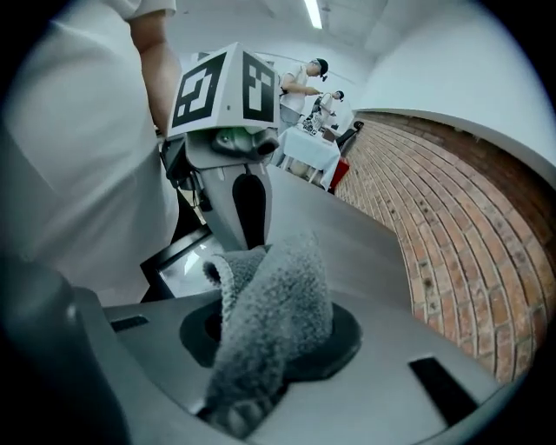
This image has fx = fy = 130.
### Tell me which of point 368,171 and point 355,166 sits nearer to the lens.
point 368,171

### Point 222,186 is how far from the camera in mm? Digits only.
110

### Camera-to-point 325,136 range in mm? Digits only.
1416

### Does the camera see point 281,206 at a greater distance than point 216,158?
yep

